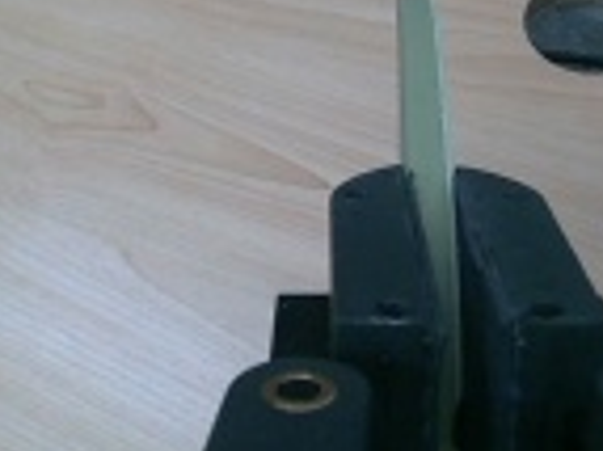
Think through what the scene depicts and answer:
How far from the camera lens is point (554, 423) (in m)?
0.077

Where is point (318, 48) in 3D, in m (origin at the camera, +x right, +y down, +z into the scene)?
(0.007, -0.069, 0.353)

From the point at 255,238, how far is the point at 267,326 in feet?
0.109

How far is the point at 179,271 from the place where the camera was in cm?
31.6

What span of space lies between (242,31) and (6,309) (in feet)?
0.450

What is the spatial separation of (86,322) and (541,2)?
0.211 metres

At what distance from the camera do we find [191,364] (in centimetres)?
30.0

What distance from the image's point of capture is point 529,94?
0.329m

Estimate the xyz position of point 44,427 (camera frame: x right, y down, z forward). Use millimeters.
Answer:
(-81, 64, 297)

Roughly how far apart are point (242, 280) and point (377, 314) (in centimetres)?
23.5

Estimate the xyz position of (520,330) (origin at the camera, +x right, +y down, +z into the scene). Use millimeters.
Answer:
(18, 9, 75)

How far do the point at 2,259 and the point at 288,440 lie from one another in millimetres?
281

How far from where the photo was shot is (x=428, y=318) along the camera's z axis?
78mm

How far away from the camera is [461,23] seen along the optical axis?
0.349 metres

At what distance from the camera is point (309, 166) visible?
0.328m

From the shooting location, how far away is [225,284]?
1.022 feet

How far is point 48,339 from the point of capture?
1.022ft

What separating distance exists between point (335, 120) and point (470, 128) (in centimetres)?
4.9
